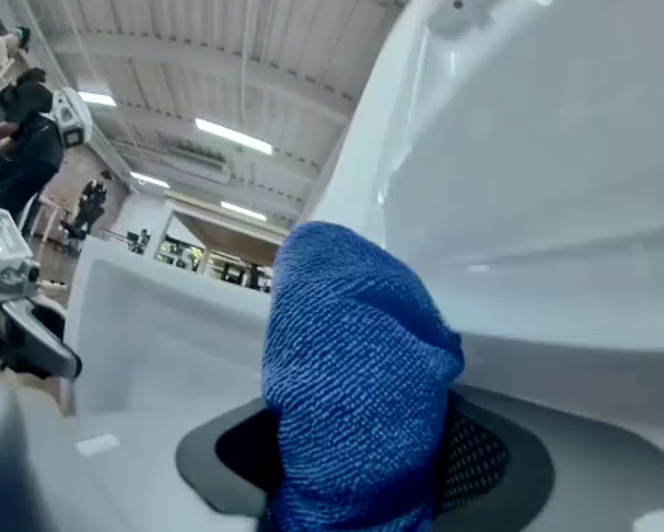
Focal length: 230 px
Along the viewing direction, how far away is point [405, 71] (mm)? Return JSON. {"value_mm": 434}
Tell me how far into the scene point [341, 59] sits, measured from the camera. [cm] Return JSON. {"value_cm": 205.2}
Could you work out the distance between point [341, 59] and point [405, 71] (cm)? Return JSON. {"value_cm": 244.4}
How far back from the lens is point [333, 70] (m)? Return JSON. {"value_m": 2.207}
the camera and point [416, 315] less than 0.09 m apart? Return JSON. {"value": true}
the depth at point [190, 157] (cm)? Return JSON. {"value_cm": 424.5}
